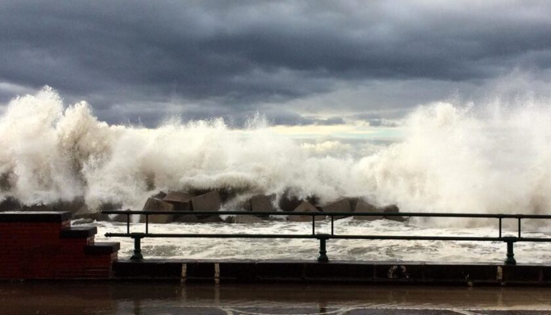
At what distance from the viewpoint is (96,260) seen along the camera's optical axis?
28.0ft

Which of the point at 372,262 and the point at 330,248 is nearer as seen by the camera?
the point at 372,262

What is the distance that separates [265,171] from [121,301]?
21.6 metres

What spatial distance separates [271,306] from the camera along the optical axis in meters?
7.05

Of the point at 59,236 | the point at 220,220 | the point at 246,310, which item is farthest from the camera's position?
the point at 220,220

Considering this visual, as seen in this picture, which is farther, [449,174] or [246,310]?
[449,174]

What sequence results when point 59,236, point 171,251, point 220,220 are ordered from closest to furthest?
point 59,236 → point 171,251 → point 220,220

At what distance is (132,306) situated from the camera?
7094 mm

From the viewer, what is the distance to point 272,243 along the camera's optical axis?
16.1 meters

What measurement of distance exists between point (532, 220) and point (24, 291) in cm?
1849

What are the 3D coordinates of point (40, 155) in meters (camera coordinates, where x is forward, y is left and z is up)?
(29.98, 12.00, 0.12)

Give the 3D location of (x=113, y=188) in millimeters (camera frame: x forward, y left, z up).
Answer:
(27328, 7543, -1423)

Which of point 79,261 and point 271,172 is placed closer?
point 79,261

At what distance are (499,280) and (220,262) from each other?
4044 mm

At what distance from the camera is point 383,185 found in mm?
29188

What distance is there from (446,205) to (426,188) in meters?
1.55

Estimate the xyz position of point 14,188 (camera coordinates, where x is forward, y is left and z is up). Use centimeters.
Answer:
(2878, 1284, -150)

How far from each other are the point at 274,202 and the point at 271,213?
17.8 metres

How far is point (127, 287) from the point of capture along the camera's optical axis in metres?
8.19

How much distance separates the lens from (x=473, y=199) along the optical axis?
26016 millimetres

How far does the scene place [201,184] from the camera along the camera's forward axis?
27875 millimetres

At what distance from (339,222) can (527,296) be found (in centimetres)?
1442

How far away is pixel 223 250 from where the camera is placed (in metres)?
14.5
